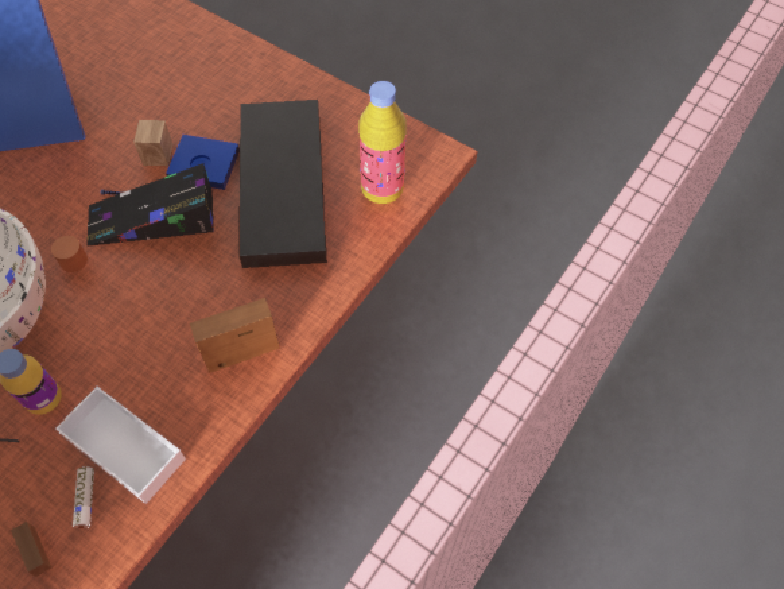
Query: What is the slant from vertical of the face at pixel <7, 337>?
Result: Roughly 9 deg.
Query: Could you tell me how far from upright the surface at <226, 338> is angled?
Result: Roughly 1 deg.
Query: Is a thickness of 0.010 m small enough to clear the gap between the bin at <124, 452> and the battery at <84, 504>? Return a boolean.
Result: False
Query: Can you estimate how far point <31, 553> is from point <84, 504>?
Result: Roughly 0.070 m.
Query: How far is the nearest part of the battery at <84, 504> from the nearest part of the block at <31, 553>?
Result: Roughly 0.038 m.
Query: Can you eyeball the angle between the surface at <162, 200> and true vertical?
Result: Roughly 70 deg.
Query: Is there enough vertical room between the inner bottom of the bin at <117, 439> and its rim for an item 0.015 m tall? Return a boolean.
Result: True
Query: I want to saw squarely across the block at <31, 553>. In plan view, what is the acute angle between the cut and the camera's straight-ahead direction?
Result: Roughly 57 deg.
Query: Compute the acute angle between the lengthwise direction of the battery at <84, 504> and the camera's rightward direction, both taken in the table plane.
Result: Roughly 84 deg.
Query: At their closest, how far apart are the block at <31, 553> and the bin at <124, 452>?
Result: Roughly 0.092 m.
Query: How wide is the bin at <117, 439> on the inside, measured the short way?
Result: Roughly 0.061 m.
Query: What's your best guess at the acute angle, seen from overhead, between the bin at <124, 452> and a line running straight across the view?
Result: Roughly 36 deg.
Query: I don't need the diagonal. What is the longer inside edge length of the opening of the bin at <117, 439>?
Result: Roughly 0.128 m.
